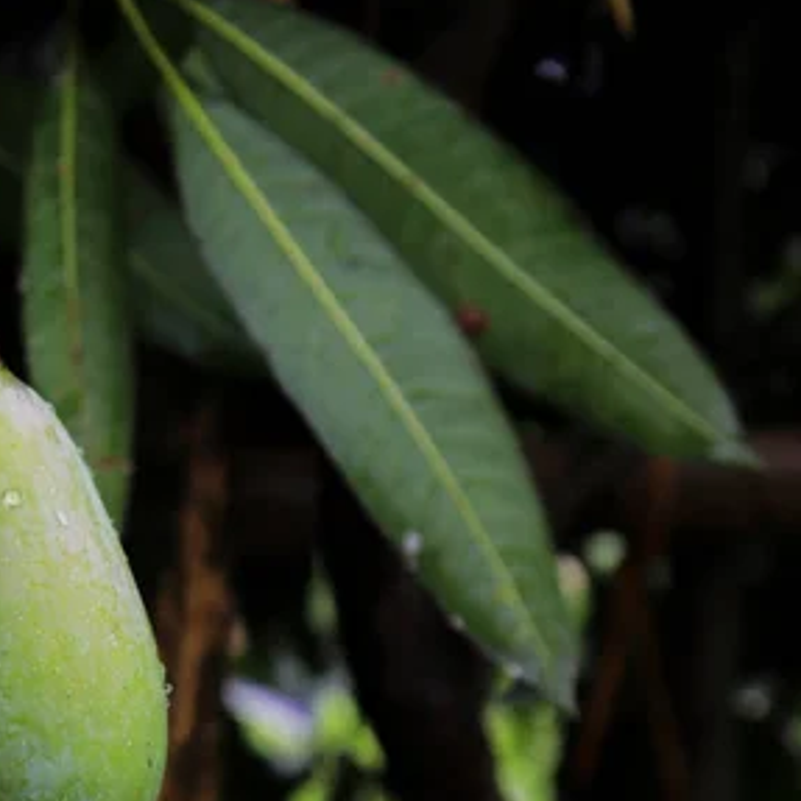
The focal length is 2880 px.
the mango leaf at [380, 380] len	0.186 m
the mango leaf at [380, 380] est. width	0.044 m
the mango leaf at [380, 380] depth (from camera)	0.743 m
